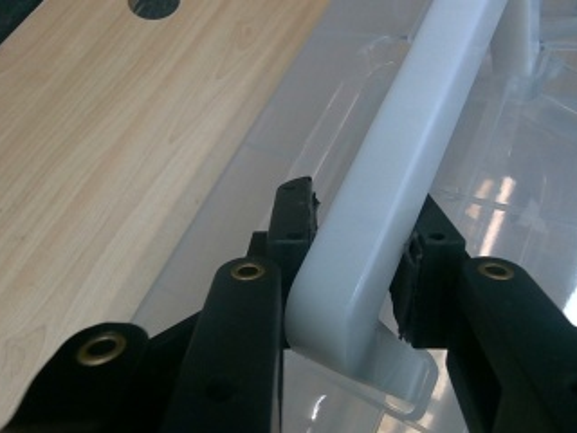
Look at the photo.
what depth is the surface at column 491, row 415 at
Measure in cm.
6.2 cm.
Taking depth into account, what's the distance between the white handle at column 388, row 170 and the surface at column 26, row 262, in cm?
32.4 cm.
which is nearer, the surface at column 26, row 262 or the surface at column 404, row 246
The surface at column 404, row 246.
How far is it from the surface at column 491, row 415 over to the surface at column 96, row 174, in cm?
34.5 cm.
Which one is less deep in the scene, the white handle at column 388, row 170 or the surface at column 92, row 35?
The white handle at column 388, row 170.
